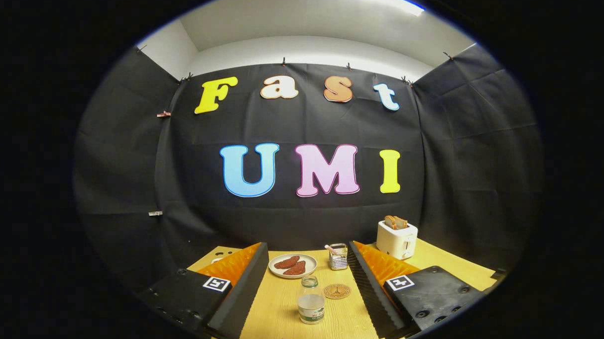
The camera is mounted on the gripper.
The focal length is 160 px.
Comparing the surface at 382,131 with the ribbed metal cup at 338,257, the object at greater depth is the surface at 382,131.
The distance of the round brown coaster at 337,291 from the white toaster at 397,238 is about 32 cm.
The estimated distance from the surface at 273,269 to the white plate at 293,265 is 9 cm.
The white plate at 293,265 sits 56 cm from the camera.
